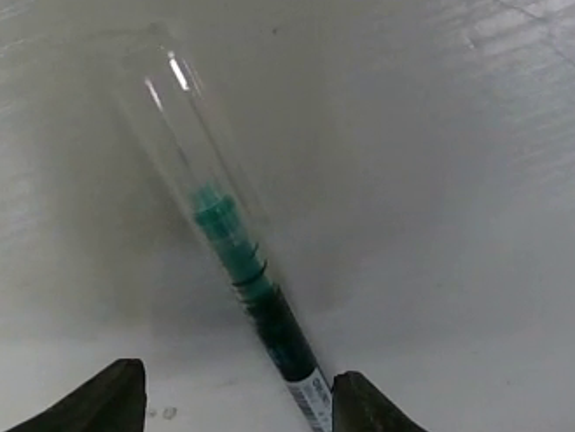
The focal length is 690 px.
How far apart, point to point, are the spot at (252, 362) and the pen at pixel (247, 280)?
Approximately 0.030 m.
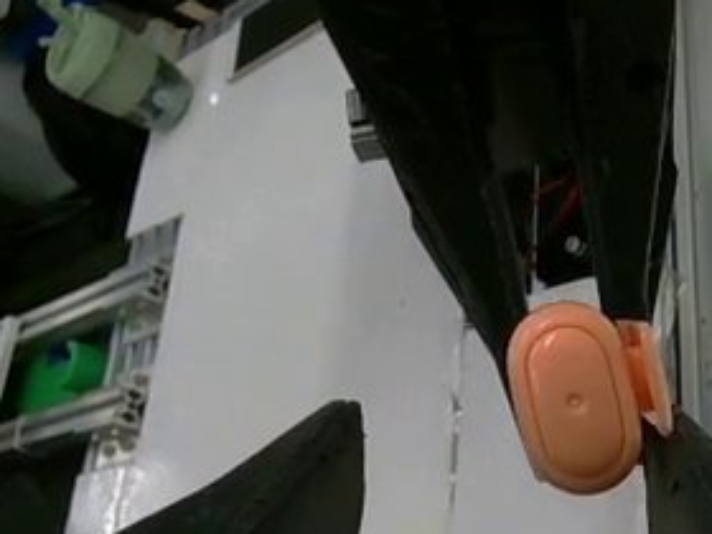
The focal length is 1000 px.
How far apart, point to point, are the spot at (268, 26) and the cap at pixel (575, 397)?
Approximately 0.910 m.
